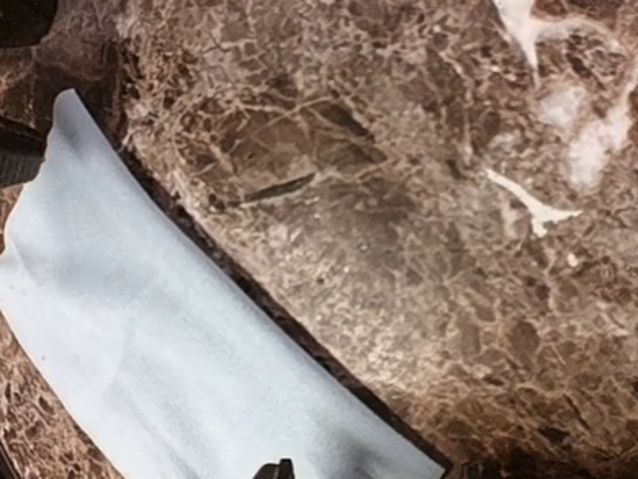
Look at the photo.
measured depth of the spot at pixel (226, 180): 0.121 meters.
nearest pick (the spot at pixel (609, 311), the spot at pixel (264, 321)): The spot at pixel (609, 311).
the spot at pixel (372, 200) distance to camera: 0.105 meters.
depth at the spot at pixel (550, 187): 0.090 meters.
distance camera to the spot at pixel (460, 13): 0.096 meters.
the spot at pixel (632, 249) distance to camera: 0.083 meters.
